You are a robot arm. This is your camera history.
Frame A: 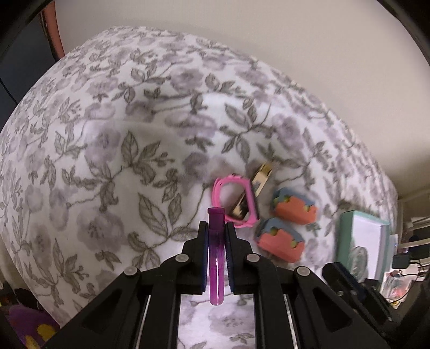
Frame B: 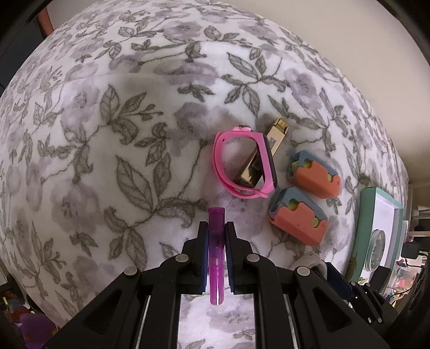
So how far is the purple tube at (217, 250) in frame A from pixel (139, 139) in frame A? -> About 178 millimeters.
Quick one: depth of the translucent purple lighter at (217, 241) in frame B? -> About 111 millimeters.
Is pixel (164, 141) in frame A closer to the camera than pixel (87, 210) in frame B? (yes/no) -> No.
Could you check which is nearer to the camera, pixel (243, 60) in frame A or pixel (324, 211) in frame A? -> Pixel (324, 211) in frame A.
